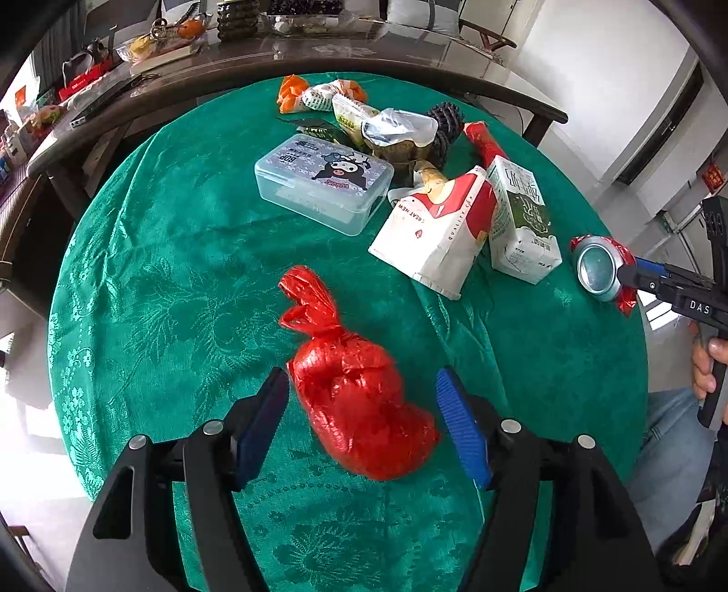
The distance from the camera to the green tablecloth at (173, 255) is 16 cm.
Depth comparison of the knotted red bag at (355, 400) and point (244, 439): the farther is the knotted red bag at (355, 400).
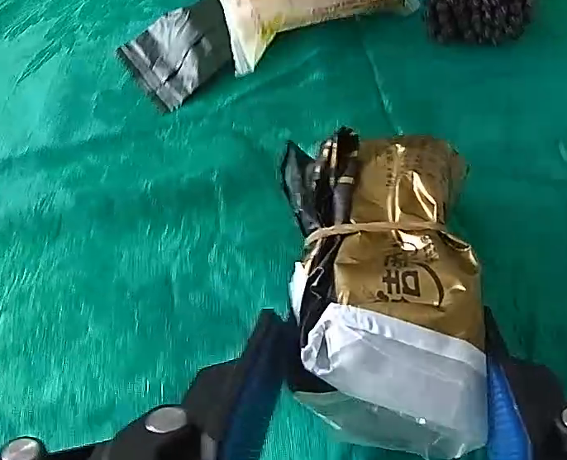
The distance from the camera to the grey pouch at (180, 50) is 20 cm.
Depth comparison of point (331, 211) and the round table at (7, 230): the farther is the round table at (7, 230).
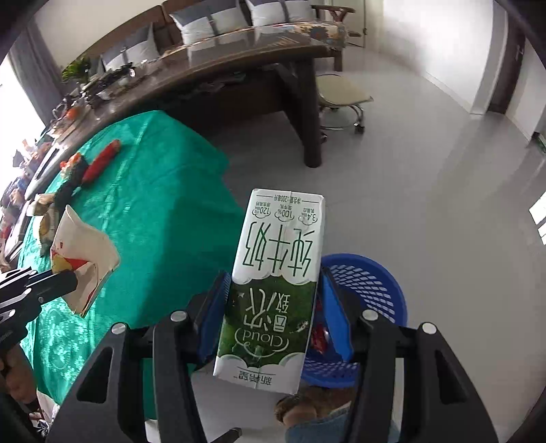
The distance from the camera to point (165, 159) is 27 cm.
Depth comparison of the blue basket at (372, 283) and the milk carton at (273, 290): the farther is the blue basket.
